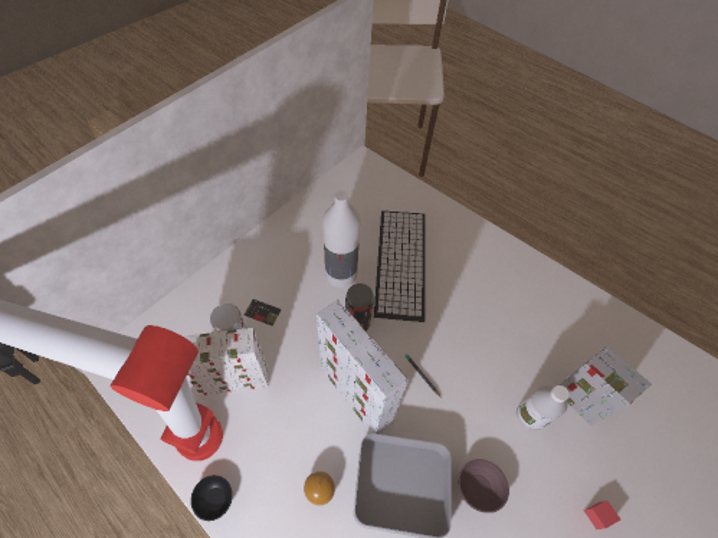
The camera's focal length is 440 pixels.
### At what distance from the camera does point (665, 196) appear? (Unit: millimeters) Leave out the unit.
2338

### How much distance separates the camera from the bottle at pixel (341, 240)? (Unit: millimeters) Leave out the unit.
1033

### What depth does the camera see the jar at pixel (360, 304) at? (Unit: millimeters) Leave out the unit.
1010

